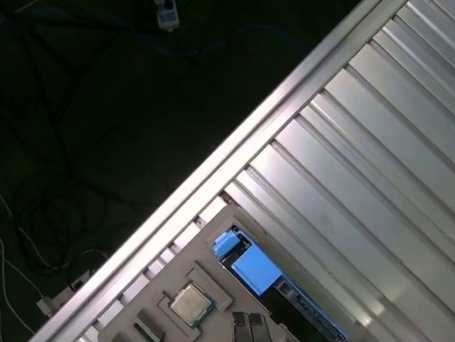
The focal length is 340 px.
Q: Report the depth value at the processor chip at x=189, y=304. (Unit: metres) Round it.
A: I'd say 0.35 m.
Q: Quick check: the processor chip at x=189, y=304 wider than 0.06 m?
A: No.
